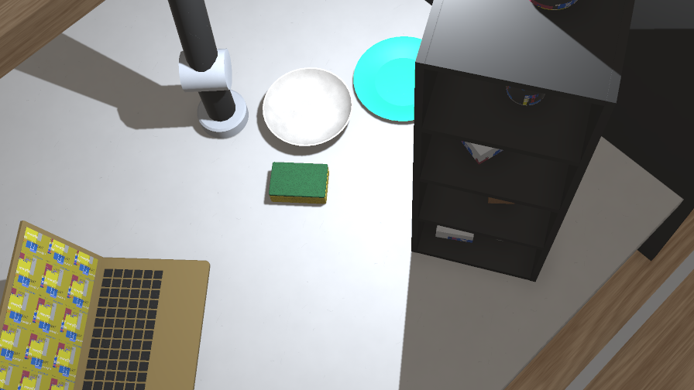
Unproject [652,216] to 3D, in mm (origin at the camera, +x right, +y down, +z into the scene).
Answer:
(566, 39, 1532)

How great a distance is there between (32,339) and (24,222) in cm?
19.7

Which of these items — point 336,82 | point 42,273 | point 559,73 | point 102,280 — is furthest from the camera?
point 336,82

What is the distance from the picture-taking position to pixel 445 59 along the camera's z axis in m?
0.963

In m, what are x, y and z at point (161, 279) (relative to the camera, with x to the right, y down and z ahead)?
(-0.343, 0.157, 1.528)

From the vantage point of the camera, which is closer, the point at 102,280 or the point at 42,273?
the point at 42,273

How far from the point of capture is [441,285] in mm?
1502

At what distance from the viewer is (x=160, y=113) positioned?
5.551 ft

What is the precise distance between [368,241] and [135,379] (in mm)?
483

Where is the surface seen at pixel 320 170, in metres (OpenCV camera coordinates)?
(-0.051, -0.046, 1.575)

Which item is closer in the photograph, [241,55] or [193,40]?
[193,40]

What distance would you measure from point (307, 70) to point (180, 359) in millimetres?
617

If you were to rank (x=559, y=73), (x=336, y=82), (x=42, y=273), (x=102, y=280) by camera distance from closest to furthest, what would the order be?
(x=559, y=73)
(x=42, y=273)
(x=102, y=280)
(x=336, y=82)

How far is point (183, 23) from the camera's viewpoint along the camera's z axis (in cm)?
139.3

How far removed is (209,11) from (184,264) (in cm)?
58.5

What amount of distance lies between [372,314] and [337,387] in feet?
0.471

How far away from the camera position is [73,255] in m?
1.492

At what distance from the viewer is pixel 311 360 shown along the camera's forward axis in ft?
4.791

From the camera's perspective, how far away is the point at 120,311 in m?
1.507

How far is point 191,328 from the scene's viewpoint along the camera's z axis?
1.486 metres

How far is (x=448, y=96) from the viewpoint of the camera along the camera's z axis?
3.674ft

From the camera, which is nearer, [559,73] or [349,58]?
[559,73]

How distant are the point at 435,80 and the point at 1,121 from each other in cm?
101.4
